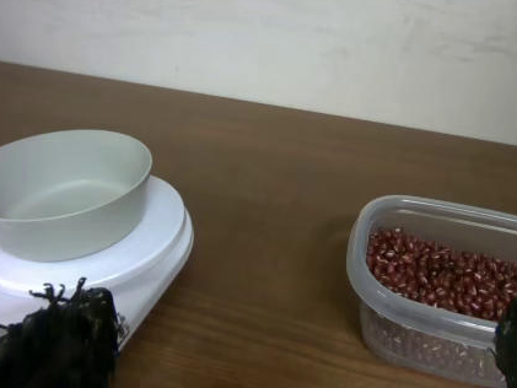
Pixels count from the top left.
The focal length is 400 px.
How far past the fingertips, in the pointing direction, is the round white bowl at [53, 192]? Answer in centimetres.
21.3 centimetres.
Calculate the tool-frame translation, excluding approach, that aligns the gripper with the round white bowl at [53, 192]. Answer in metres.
0.214 metres to the left; 0.082 metres down.
